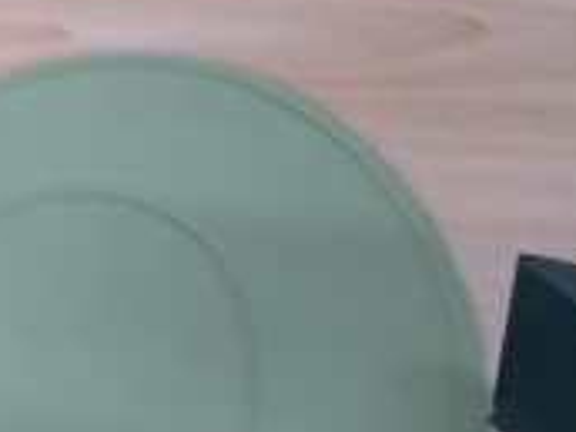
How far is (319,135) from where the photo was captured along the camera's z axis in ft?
0.522

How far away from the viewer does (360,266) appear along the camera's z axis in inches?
5.64

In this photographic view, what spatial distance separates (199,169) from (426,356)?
0.195 feet

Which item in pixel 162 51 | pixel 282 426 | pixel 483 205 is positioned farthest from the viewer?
pixel 162 51

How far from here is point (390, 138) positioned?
16.0 cm

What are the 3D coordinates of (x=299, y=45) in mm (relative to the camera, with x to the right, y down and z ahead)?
(2, -39, 173)

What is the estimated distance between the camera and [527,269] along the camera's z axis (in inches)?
3.72

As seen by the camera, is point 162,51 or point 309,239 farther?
point 162,51

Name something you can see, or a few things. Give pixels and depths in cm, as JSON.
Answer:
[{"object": "plate", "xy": [118, 346], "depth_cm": 13.9}]

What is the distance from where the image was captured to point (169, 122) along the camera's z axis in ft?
0.530

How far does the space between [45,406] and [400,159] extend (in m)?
0.088

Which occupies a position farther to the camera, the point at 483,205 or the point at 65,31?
the point at 65,31

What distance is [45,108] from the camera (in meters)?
0.165

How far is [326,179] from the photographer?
153 mm

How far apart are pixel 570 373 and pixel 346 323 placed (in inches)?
2.14

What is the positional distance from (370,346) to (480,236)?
3.2cm

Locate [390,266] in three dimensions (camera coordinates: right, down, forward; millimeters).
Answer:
(19, 10, 143)

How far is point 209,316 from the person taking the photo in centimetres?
14.0
